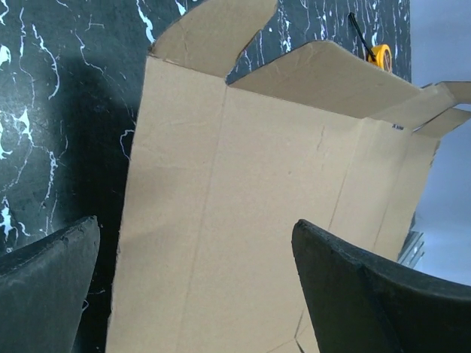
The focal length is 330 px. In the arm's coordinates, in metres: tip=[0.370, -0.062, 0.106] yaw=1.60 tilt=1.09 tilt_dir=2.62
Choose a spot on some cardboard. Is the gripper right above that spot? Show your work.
Cardboard: pixel (272, 150)
Going straight down, the gripper lands at: (144, 215)
Error right in the picture ≈ 0.108 m
Error up in the picture ≈ 0.041 m
Picture right, in the arm's axes = (cos(yaw), sin(yaw)) = (cos(1.60), sin(1.60)) = (-0.029, 1.000)
Picture up, in the arm's axes = (-sin(yaw), cos(yaw)) = (-1.000, -0.029)
Move = error right × picture right + error up × picture up = 0.108 × (-0.029, 1.000) + 0.041 × (-1.000, -0.029) = (-0.044, 0.107) m
Goal = tip + move = (0.370, -0.062) + (-0.044, 0.107) = (0.326, 0.045) m
Distance to move = √((-0.044)² + 0.107²) = 0.116 m
Lined up (within 0.02 m)? 0.116 ≥ 0.02, so no
